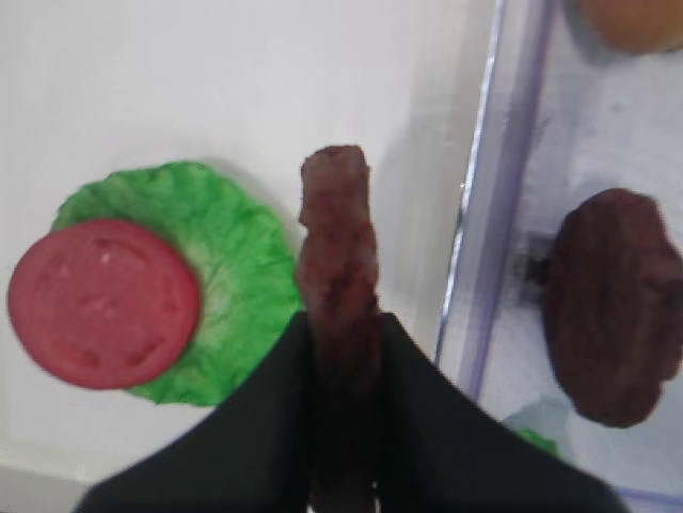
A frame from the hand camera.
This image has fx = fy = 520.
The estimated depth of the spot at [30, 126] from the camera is 10 inches.
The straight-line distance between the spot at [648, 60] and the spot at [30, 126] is 12 inches.
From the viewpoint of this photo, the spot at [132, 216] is 9 inches away.
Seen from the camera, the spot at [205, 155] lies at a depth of 10 inches.
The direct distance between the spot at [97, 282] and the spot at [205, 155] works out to 3 inches.
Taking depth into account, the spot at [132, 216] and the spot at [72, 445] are 6 inches apart.
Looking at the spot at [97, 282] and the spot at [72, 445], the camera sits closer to the spot at [97, 282].
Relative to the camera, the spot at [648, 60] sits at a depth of 9 inches.
